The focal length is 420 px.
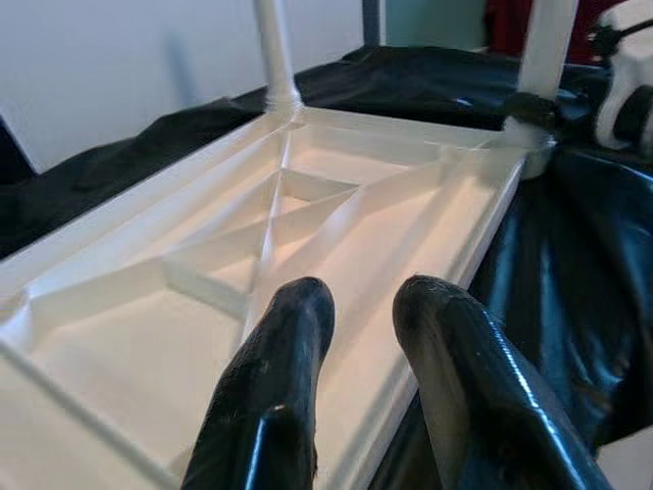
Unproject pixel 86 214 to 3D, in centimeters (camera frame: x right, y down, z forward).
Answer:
(-17.8, -2.2, 30.0)

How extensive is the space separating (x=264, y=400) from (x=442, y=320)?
3.5 cm

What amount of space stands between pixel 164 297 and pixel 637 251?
1.056 ft

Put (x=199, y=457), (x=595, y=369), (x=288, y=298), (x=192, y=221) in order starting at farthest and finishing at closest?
(x=192, y=221) → (x=595, y=369) → (x=288, y=298) → (x=199, y=457)

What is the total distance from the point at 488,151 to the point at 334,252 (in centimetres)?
17.0

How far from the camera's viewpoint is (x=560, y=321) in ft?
0.856

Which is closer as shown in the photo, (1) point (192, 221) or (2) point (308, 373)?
(2) point (308, 373)

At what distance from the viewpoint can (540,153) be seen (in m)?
0.351

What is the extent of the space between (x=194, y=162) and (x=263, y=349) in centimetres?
33.5

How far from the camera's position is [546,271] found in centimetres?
28.6

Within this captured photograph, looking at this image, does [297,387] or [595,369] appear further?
[595,369]

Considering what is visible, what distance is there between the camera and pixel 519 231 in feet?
1.015

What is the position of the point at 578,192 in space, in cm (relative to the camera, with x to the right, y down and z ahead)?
(20.3, -4.3, 33.8)

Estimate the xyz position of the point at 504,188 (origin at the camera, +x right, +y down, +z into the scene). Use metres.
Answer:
(0.134, -0.044, 0.320)

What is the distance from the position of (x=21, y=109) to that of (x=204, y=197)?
1.202ft

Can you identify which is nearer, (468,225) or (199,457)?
(199,457)

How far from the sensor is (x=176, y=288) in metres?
0.261

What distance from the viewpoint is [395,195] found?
32.1cm

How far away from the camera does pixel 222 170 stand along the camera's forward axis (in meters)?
0.368

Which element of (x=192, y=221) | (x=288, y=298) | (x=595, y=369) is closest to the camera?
(x=288, y=298)

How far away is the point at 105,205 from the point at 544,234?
328 millimetres

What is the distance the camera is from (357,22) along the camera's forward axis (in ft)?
2.976

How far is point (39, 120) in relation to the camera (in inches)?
21.51
